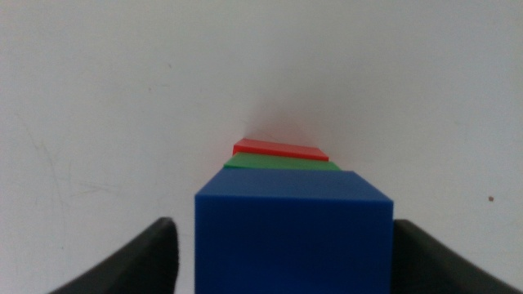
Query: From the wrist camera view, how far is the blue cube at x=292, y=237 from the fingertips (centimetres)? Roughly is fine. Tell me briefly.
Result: The separation between the fingertips and the blue cube at x=292, y=237 measures 2 cm.
